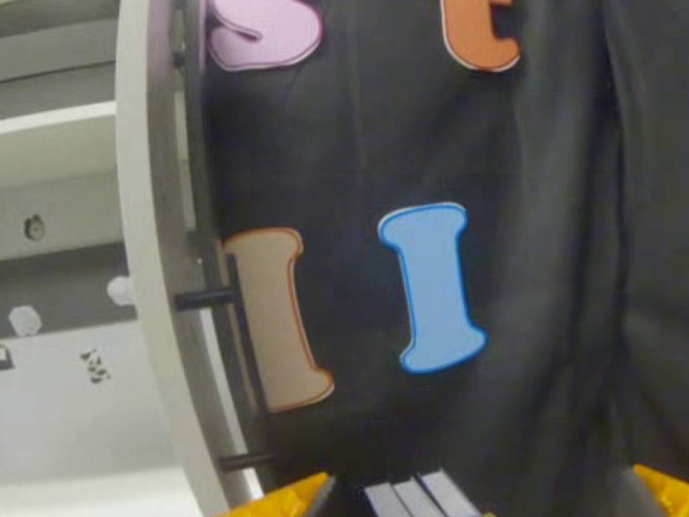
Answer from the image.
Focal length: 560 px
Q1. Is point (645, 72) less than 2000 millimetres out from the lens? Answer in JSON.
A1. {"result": true}

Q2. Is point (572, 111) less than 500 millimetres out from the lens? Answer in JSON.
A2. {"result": false}

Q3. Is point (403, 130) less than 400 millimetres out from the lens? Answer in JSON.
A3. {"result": false}

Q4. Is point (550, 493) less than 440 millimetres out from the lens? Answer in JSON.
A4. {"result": false}

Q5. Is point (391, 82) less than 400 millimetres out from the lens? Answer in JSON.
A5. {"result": false}

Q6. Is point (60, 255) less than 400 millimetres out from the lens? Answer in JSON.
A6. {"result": false}

